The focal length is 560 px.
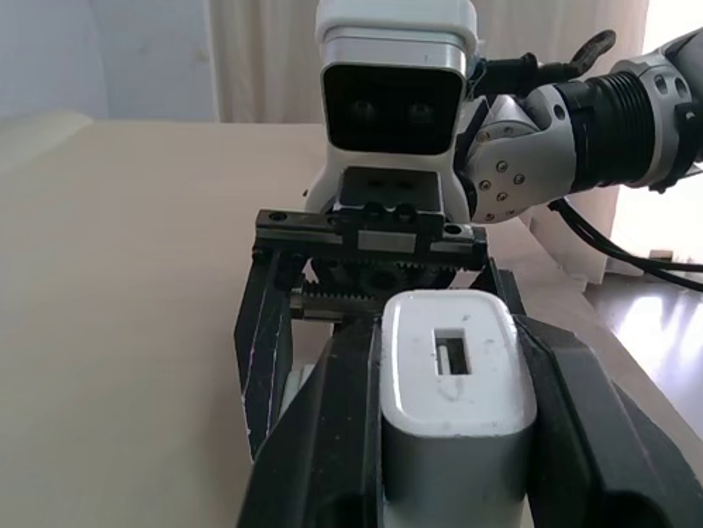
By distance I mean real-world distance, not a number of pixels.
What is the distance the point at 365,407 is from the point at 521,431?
21mm

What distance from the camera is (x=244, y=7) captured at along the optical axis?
4.241 ft

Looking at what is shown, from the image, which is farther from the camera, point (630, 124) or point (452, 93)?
point (630, 124)

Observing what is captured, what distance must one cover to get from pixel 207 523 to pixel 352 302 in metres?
0.09

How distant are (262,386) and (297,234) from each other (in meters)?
0.06

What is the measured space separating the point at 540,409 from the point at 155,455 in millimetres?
148

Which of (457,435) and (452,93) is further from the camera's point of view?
(452,93)

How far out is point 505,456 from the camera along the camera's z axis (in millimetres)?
71

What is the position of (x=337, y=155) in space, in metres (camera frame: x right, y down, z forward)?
(-0.004, -0.037, 0.193)

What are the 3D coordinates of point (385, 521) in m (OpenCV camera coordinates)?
(0.005, 0.039, 0.081)

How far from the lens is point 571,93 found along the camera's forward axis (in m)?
0.26

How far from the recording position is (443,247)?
0.606 ft

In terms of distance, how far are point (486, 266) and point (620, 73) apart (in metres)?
0.15

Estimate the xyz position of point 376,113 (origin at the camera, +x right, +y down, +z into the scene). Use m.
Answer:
(0.008, -0.046, 0.172)

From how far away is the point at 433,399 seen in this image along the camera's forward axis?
75 millimetres

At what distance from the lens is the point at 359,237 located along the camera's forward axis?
0.606 ft

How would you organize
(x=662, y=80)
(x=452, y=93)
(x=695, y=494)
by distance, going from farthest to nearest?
(x=662, y=80) → (x=452, y=93) → (x=695, y=494)

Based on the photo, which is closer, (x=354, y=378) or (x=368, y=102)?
(x=354, y=378)

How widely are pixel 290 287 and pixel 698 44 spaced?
0.22 metres

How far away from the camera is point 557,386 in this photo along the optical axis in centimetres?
7.1

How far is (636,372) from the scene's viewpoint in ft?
0.73

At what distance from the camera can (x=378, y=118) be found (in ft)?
0.57

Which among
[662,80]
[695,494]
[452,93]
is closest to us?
[695,494]
